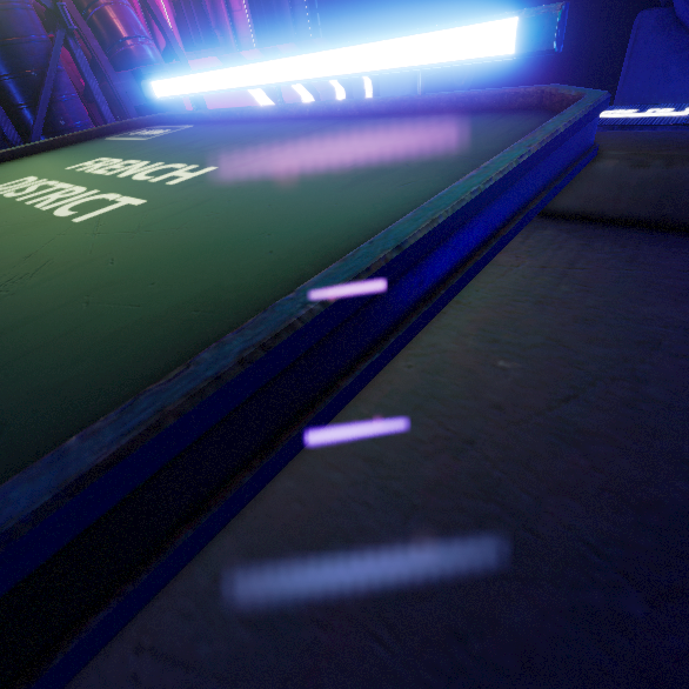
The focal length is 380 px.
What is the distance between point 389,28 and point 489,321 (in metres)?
63.6

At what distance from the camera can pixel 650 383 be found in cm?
159

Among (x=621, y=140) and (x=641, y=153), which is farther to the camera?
(x=621, y=140)

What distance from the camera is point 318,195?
86.4 inches

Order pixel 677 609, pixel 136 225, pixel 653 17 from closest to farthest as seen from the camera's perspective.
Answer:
1. pixel 677 609
2. pixel 136 225
3. pixel 653 17

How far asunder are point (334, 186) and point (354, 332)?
56.1 inches

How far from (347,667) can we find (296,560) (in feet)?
1.10

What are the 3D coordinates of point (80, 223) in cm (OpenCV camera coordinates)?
(-172, -79, 250)

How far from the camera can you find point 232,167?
10.3 ft

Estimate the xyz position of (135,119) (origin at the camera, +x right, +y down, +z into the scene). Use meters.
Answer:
(-3.75, -4.05, 6.91)

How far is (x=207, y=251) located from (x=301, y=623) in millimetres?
1535

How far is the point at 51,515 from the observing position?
637 millimetres

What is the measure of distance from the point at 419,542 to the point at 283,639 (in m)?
0.50

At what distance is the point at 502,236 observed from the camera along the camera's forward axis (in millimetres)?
1822

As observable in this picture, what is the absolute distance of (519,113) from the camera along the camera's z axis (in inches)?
121

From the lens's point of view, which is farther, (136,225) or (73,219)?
(73,219)

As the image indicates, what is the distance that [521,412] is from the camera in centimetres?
159

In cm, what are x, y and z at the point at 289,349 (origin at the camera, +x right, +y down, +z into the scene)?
(-14, 1, 95)

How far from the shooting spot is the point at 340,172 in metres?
2.52

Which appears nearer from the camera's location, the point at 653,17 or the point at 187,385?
the point at 187,385

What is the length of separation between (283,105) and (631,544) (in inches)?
218

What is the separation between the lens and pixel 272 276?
1.48 meters

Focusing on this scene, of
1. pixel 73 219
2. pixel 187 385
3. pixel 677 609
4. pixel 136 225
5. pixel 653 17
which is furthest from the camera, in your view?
pixel 653 17
